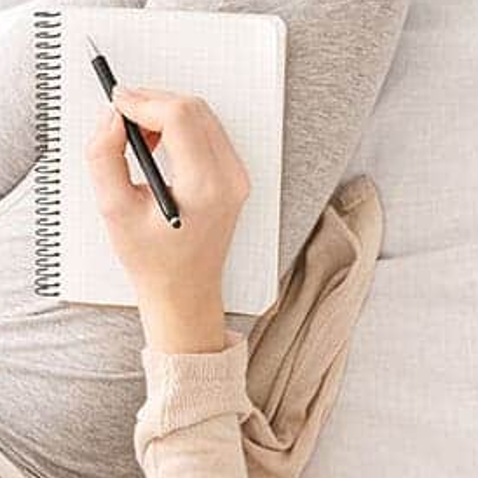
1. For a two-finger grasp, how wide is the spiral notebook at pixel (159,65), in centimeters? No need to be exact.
16 cm.
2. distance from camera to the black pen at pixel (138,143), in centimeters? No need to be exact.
129 cm.
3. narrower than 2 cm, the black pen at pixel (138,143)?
Yes.
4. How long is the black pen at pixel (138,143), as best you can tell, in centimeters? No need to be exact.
12 cm.
